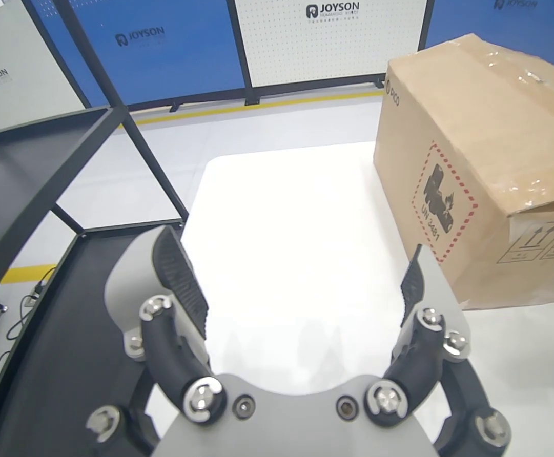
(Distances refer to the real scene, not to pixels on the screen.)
est. distance pixel <240, 344> to pixel <314, 445> ... 24.7 centimeters
est. distance pixel <102, 133> to pixel <364, 213> ... 48.8 centimeters
est. distance pixel <329, 99> to pixel <493, 41> ... 150.0 centimeters
distance camera to pixel <240, 344> ... 27.6 centimeters
farther target (pixel <493, 41>, pixel <102, 133>) ... pixel <493, 41>
